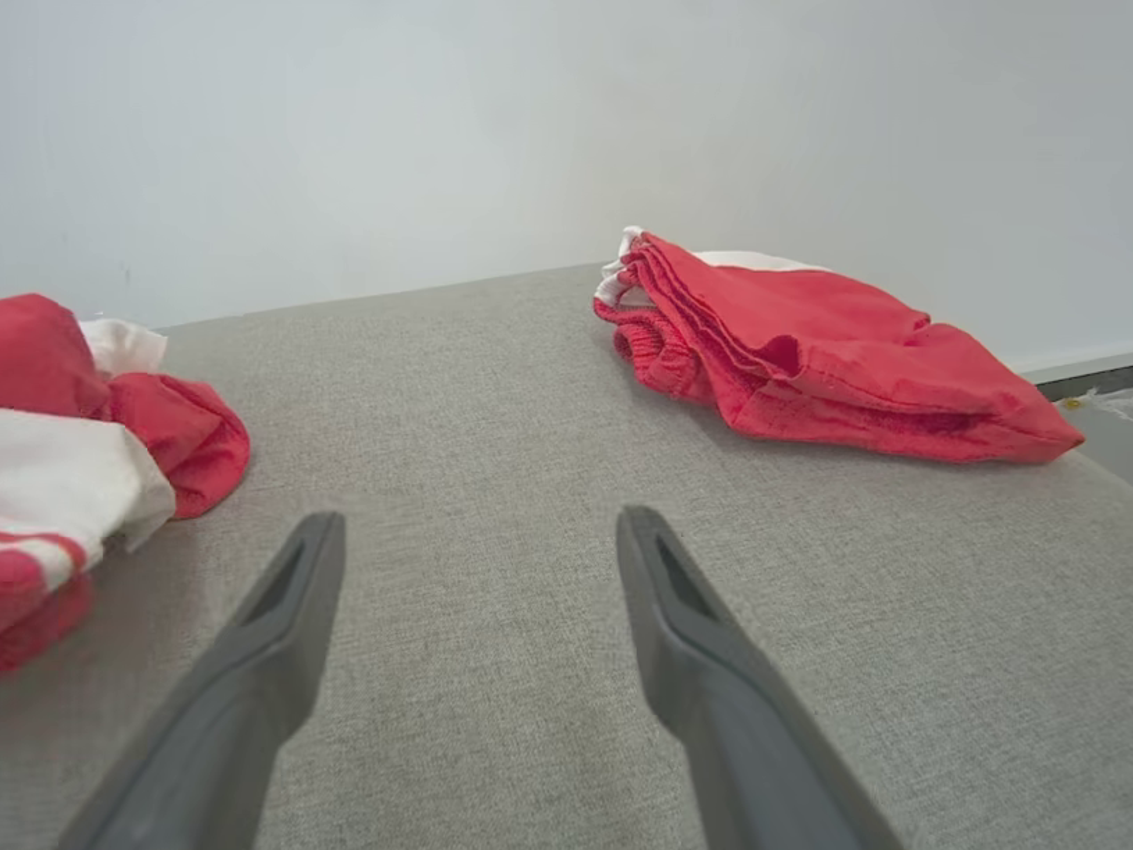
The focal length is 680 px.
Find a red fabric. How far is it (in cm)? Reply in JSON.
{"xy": [820, 363], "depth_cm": 25.0}
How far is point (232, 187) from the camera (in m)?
0.57
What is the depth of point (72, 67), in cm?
49.8
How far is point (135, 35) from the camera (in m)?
0.50
